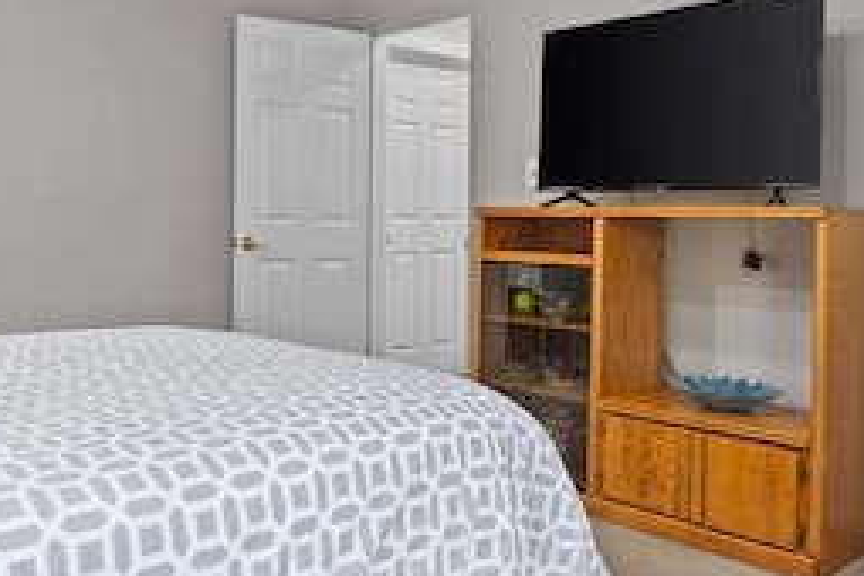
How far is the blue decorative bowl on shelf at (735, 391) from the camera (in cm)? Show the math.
Edge pixels: (672, 384), (783, 394)
Physical size: about 38.2 cm
Apparent size = sqrt((783 - 672)^2 + (394 - 384)^2) = 111 px
Focal length: about 960 px
Depth = focal length * physical size / apparent size = 960 * 38.2 / 111 = 330.4 cm
